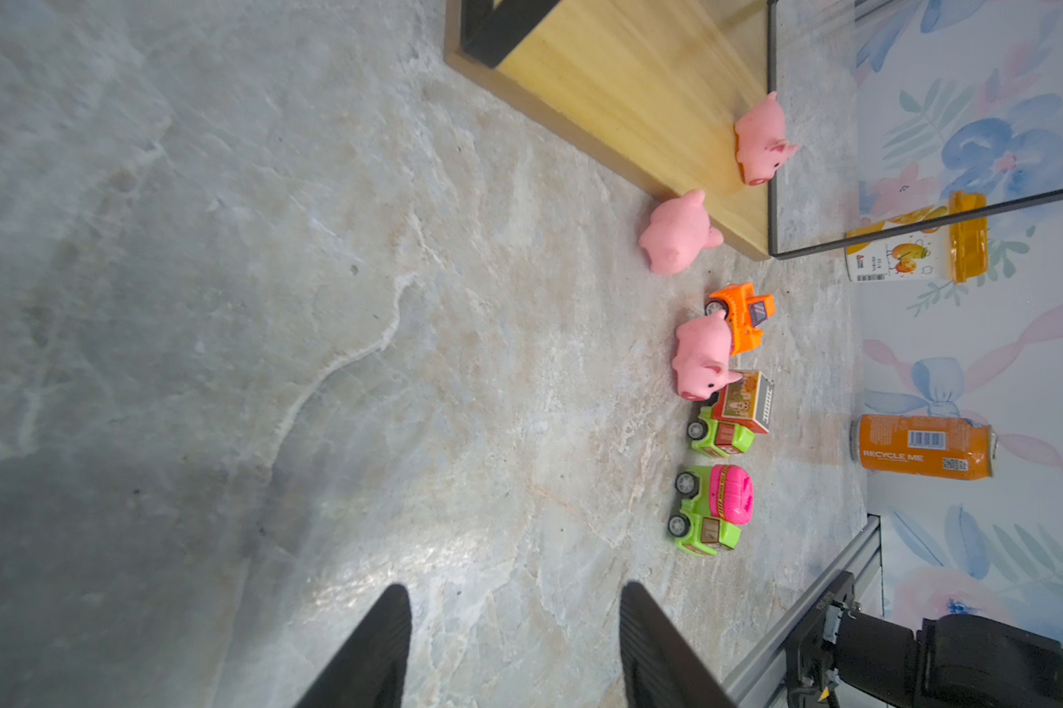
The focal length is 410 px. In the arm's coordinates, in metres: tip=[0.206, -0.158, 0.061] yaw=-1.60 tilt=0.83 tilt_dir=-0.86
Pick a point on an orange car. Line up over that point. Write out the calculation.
Orange car: at (748, 310)
Where the gripper would land: (409, 542)
Gap right in the picture ≈ 0.220 m
Gap up in the picture ≈ 0.096 m
Picture right, in the arm's axes = (cos(yaw), sin(yaw)) = (cos(-1.60), sin(-1.60)) = (-0.029, -1.000)
Picture up, in the arm's axes = (-sin(yaw), cos(yaw)) = (1.000, -0.029)
Move = gap right * picture right + gap up * picture up = 0.220 * (-0.029, -1.000) + 0.096 * (1.000, -0.029) = (0.090, -0.223) m
New position = tip + move = (0.206, -0.158) + (0.090, -0.223) = (0.296, -0.381) m
Distance to move = sqrt(0.090^2 + (-0.223)^2) = 0.240 m
Already lined up (within 0.02 m)? 0.240 >= 0.02, so no
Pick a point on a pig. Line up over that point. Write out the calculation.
Pig: at (764, 149)
Where the gripper would land: (409, 542)
Gap right in the picture ≈ 0.233 m
Gap up in the picture ≈ 0.197 m
Picture right, in the arm's axes = (cos(yaw), sin(yaw)) = (cos(-1.60), sin(-1.60)) = (-0.029, -1.000)
Picture up, in the arm's axes = (-sin(yaw), cos(yaw)) = (1.000, -0.029)
Move = gap right * picture right + gap up * picture up = 0.233 * (-0.029, -1.000) + 0.197 * (1.000, -0.029) = (0.190, -0.239) m
New position = tip + move = (0.206, -0.158) + (0.190, -0.239) = (0.396, -0.397) m
Distance to move = sqrt(0.190^2 + (-0.239)^2) = 0.305 m
Already lined up (within 0.02 m)? 0.305 >= 0.02, so no
